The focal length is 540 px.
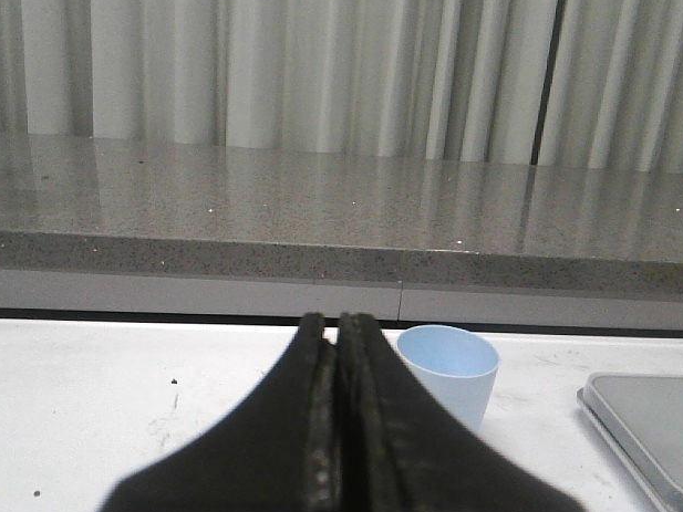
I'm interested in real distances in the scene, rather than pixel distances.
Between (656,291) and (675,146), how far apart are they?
769 millimetres

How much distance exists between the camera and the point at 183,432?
427 mm

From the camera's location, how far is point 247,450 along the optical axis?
6.8cm

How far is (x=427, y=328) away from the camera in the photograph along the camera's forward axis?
0.441 m

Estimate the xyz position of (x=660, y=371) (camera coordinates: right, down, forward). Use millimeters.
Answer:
(328, 118, 568)

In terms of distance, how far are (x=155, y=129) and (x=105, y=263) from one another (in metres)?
0.621

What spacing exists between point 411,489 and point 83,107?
1208 mm

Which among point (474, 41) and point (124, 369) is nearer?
point (124, 369)

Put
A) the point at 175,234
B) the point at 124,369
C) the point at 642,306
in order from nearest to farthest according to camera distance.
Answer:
1. the point at 124,369
2. the point at 175,234
3. the point at 642,306

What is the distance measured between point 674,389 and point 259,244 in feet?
1.308

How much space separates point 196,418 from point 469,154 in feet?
2.924

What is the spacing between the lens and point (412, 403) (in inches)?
3.32

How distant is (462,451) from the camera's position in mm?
71

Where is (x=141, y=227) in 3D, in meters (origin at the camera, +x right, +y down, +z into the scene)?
(-0.218, -0.032, 0.593)

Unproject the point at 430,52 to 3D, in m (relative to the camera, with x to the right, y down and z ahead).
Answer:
(0.176, -0.404, 1.062)

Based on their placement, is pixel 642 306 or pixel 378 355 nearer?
pixel 378 355

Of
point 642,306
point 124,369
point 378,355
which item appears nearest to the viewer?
point 378,355

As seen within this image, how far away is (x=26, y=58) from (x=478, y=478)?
4.030ft

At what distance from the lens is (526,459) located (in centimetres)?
42.5

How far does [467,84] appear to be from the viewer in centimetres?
108.9

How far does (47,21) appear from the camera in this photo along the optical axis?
1.023 meters

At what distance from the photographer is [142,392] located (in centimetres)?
47.3

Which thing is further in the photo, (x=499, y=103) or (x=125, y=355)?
(x=499, y=103)
